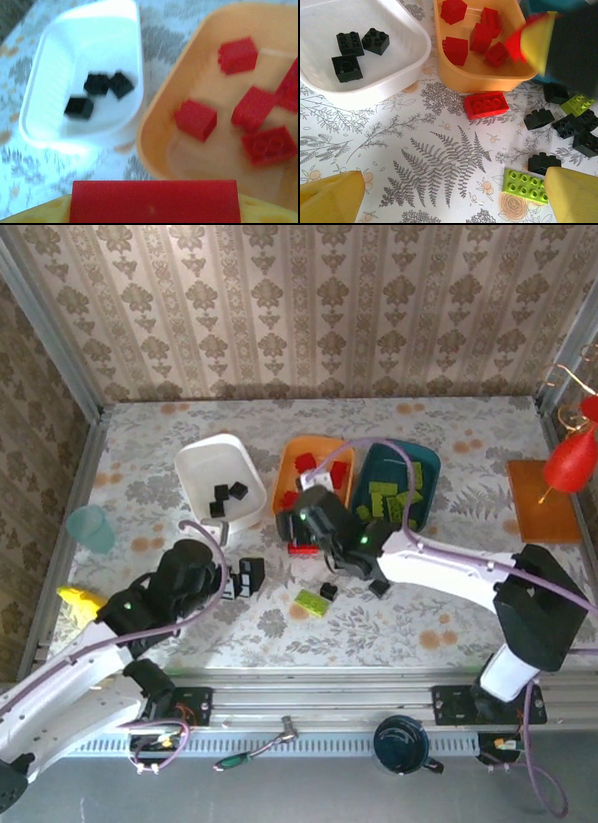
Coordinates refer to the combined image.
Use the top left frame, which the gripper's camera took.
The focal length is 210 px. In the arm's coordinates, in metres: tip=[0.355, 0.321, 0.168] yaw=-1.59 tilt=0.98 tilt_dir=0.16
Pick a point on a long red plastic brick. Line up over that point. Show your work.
Long red plastic brick: pixel (153, 209)
Going straight down, the gripper lands at: (152, 206)
Offset right in the image ≈ 0.006 m
Offset up in the image ≈ -0.004 m
Image right, in the arm's axes = (cos(yaw), sin(yaw)) = (cos(-1.59), sin(-1.59)) = (-0.019, -1.000)
Image up, in the arm's axes = (-sin(yaw), cos(yaw)) = (1.000, -0.019)
Move = offset right × image right + offset up × image up = 0.006 × (-0.019, -1.000) + (-0.004) × (1.000, -0.019) = (-0.004, -0.006) m
New position = tip + move = (0.355, 0.321) + (-0.004, -0.006) = (0.351, 0.315) m
Length of the move = √((-0.004)² + (-0.006)²) = 0.007 m
Already lined up (within 0.02 m)? 0.007 < 0.02, so yes
